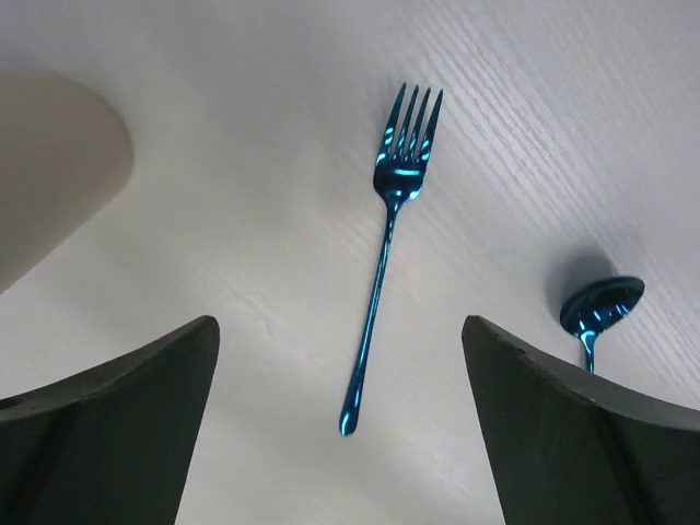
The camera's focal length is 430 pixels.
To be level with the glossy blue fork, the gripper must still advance 0.09 m.
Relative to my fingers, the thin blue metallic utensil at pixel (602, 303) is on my right.
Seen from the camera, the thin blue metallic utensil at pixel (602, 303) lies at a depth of 0.21 m.
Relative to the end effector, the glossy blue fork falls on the right.
